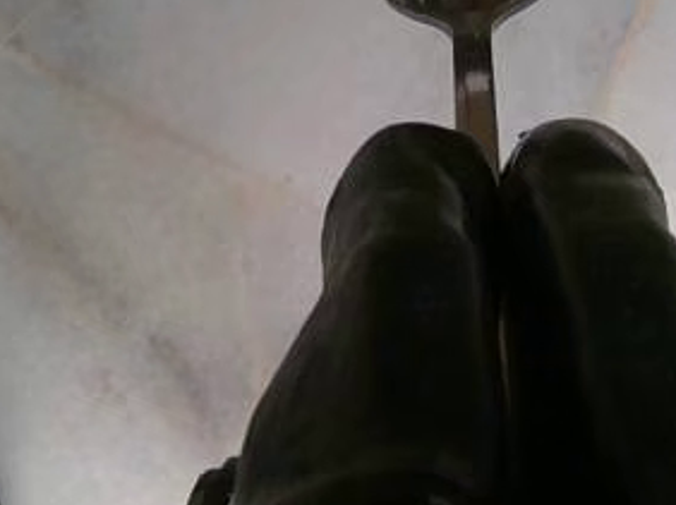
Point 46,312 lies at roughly 61 cm from the camera.
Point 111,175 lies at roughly 60 cm from the camera.
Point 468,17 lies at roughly 12 cm from the camera.
